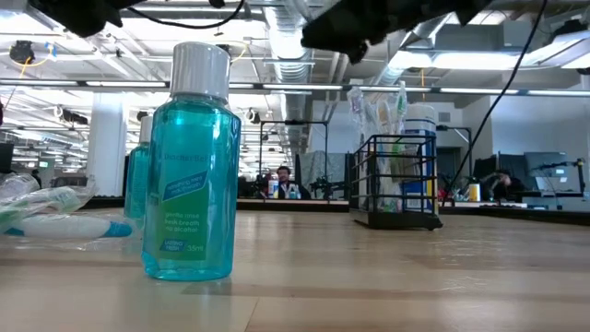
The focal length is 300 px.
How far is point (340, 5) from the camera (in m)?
0.33
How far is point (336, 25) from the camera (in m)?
0.34
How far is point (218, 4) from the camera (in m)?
0.45
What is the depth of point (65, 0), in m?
0.34
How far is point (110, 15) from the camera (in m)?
0.35
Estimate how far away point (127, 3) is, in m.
0.37
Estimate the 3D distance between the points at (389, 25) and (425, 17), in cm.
5.6
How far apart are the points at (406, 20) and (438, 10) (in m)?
0.04
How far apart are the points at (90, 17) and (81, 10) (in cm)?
1.4
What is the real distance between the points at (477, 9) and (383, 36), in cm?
10.8
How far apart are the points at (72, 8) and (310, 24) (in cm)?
27.7
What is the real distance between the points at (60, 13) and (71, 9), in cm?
1.3
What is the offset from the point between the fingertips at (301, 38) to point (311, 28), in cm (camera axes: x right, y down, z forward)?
1.0, -0.4, -1.7
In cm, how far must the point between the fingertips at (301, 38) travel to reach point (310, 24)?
2.1
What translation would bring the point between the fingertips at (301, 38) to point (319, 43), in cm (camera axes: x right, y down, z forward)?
2.2, 0.1, 1.3
